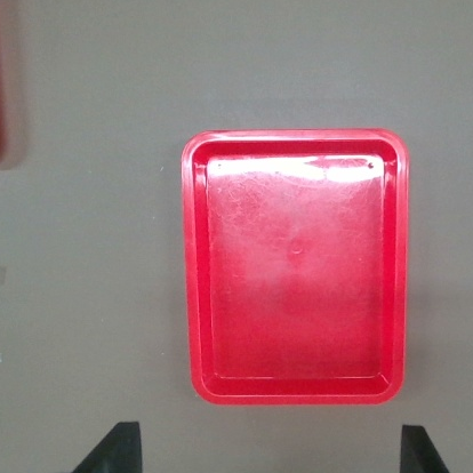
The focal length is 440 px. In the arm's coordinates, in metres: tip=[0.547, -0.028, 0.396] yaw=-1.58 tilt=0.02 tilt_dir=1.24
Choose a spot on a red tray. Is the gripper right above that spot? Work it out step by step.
Red tray: at (297, 214)
Going straight down, the gripper lands at: (299, 286)
Gap right in the picture: about -0.001 m
Gap up in the picture: about 0.091 m
Picture right, in the arm's axes = (cos(yaw), sin(yaw)) = (cos(-1.58), sin(-1.58)) = (-0.009, -1.000)
Picture up, in the arm's axes = (-sin(yaw), cos(yaw)) = (1.000, -0.009)
Move = gap right * picture right + gap up * picture up = -0.001 * (-0.009, -1.000) + 0.091 * (1.000, -0.009) = (0.091, 0.000) m
Goal = tip + move = (0.547, -0.028) + (0.091, 0.000) = (0.638, -0.028) m
Distance to move = sqrt(0.091^2 + 0.000^2) = 0.091 m
Lined up (within 0.02 m)? 0.091 >= 0.02, so no
